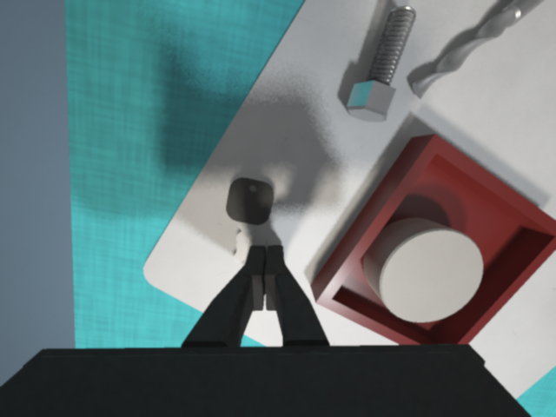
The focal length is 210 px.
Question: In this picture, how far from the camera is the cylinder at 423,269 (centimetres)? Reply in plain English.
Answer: From where the picture was taken, the cylinder at 423,269 is about 10.7 centimetres away.

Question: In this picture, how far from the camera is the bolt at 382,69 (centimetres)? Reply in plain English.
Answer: From where the picture was taken, the bolt at 382,69 is about 9.4 centimetres away.

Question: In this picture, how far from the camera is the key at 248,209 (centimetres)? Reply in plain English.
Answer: From where the picture was taken, the key at 248,209 is about 11.7 centimetres away.

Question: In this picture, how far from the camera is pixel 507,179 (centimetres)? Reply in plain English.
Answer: From where the picture was taken, pixel 507,179 is about 12.2 centimetres away.

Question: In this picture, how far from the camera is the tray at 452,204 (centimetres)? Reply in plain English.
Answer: From where the picture was taken, the tray at 452,204 is about 12.1 centimetres away.

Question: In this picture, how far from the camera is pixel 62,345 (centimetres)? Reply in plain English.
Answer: From where the picture was taken, pixel 62,345 is about 103.2 centimetres away.

